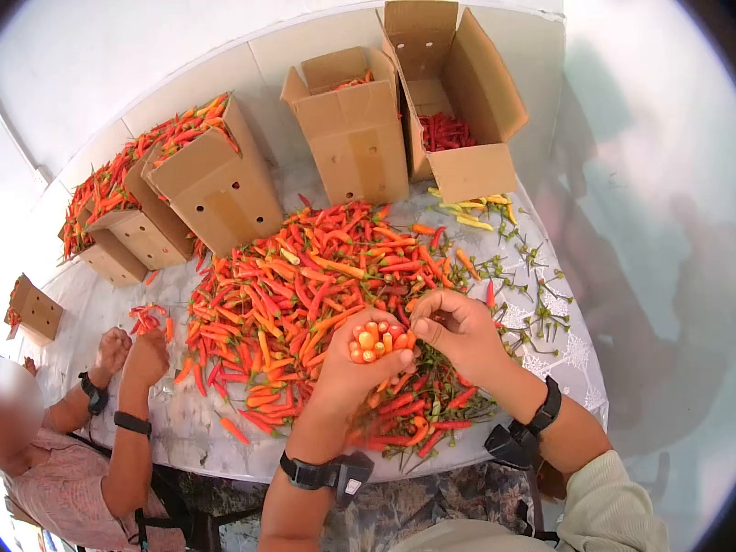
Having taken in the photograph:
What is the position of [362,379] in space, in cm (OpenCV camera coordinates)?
(-0.4, 9.5, 24.9)

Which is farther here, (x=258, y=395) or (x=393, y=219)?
(x=393, y=219)

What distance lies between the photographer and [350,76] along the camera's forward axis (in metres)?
0.537

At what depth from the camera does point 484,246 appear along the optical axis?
446mm

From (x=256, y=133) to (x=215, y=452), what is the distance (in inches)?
25.57

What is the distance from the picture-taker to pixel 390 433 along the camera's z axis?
0.997ft

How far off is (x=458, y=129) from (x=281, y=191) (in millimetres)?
415

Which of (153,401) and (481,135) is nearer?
(153,401)

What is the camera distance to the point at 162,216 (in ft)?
1.498

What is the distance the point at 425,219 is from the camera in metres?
0.496

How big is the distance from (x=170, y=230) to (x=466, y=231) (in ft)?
1.922

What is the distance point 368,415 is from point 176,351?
1.215 feet

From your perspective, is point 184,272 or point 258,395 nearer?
point 258,395

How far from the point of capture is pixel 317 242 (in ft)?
1.381

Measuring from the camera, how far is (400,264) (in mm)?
405

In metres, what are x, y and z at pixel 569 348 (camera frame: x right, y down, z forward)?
(0.297, 0.103, 0.328)

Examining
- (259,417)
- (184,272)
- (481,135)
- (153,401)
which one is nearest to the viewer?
(259,417)

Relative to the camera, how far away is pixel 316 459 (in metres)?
0.249

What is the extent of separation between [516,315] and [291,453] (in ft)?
1.149

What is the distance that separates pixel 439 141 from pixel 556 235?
648 millimetres

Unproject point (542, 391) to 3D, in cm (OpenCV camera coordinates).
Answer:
(18.6, 11.9, 23.8)

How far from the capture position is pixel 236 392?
36.8 cm

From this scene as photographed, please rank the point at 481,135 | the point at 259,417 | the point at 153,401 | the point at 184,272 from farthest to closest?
the point at 184,272, the point at 481,135, the point at 153,401, the point at 259,417
